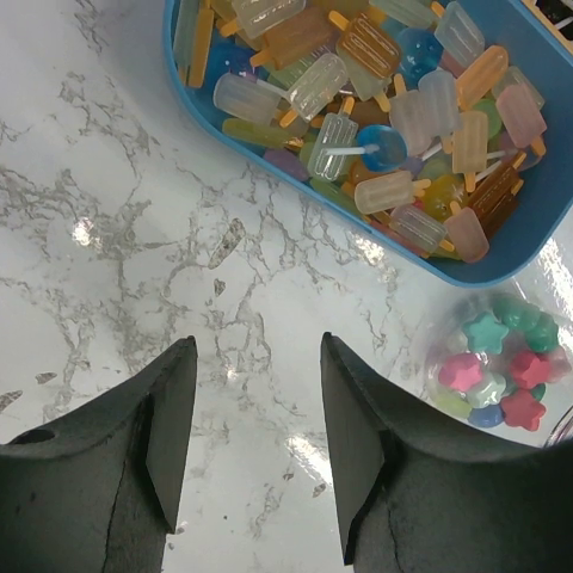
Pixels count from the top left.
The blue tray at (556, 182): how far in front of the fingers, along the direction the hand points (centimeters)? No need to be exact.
10 cm
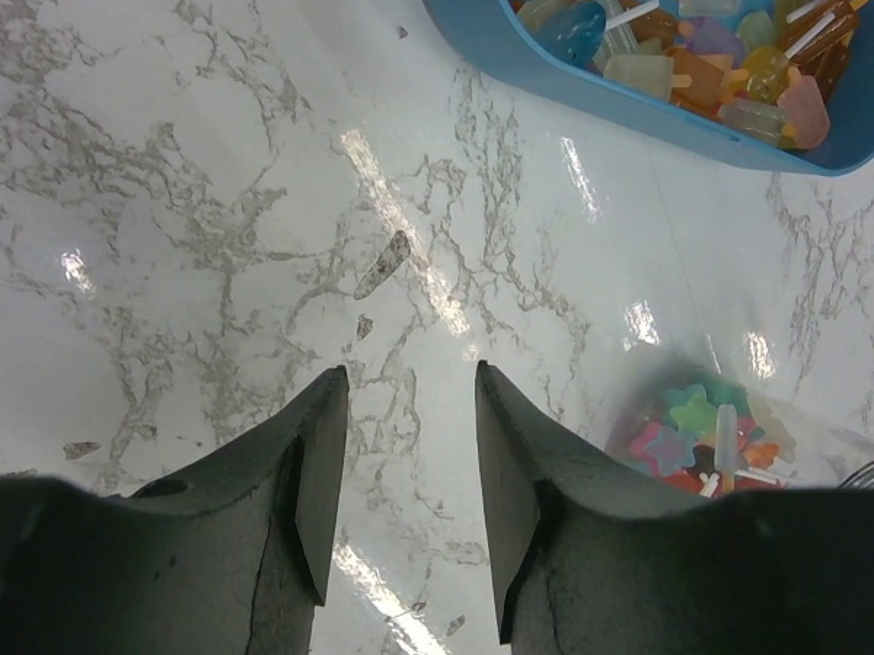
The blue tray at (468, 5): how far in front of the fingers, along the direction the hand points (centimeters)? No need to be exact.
7 cm
